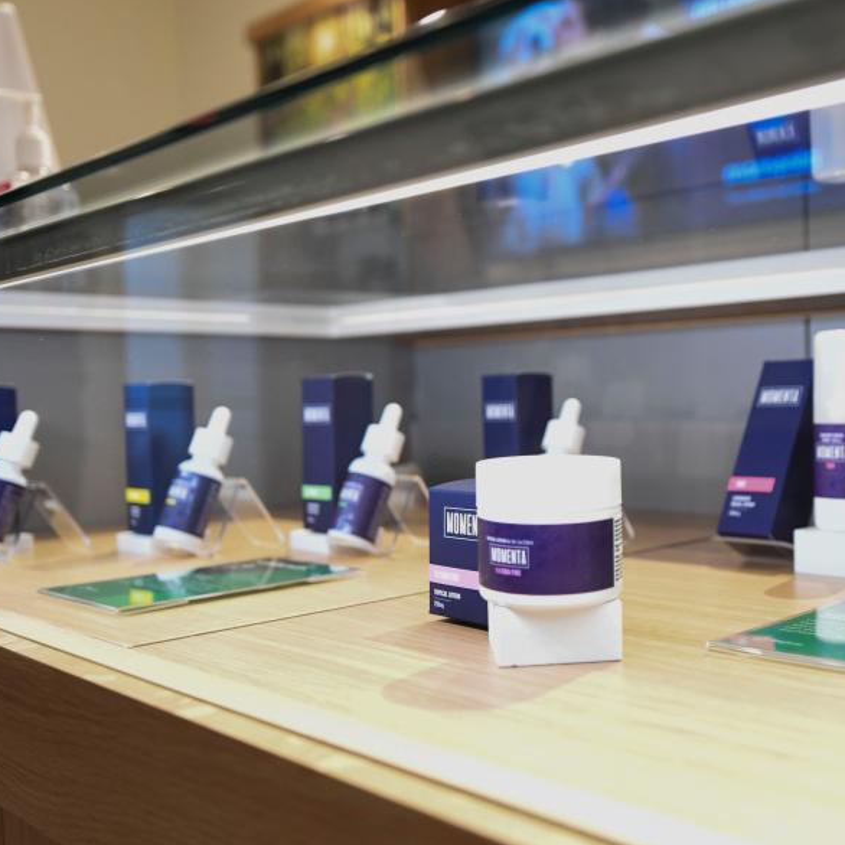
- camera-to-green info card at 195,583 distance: 30 inches
